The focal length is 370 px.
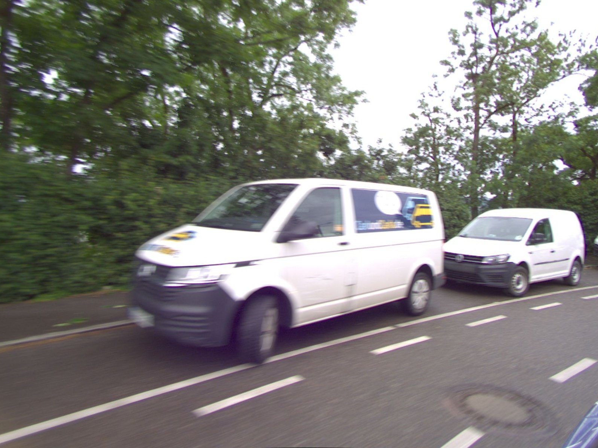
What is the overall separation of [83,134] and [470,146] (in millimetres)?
16469

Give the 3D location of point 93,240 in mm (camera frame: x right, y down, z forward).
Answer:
(-3562, 285, 6552)

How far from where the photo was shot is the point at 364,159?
12.7 metres

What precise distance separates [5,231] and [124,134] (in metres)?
2.65

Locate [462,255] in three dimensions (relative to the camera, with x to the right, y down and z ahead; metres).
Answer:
(3.39, 0.62, 7.56)

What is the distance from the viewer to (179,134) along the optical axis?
25.5 ft

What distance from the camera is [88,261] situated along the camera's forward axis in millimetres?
6604

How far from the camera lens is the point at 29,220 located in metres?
5.87

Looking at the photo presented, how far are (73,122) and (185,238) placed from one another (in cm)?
502

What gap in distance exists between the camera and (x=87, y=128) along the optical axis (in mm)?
7260

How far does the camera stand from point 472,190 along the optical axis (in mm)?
14672

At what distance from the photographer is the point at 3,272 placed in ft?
18.6

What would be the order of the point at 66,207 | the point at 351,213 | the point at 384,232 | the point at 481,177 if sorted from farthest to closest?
the point at 481,177 → the point at 66,207 → the point at 384,232 → the point at 351,213

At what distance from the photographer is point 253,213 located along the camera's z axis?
4.15 metres

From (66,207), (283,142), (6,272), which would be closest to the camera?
(6,272)

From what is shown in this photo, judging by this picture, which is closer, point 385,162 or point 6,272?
point 6,272

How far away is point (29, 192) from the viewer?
5920 millimetres

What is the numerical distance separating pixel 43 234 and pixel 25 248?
0.30 meters

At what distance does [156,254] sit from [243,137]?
6515mm

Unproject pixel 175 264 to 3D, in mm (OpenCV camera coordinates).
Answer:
(-1191, 380, 3619)

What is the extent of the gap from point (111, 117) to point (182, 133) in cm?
135

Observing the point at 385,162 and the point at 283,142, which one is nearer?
the point at 283,142

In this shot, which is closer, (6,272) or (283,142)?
(6,272)
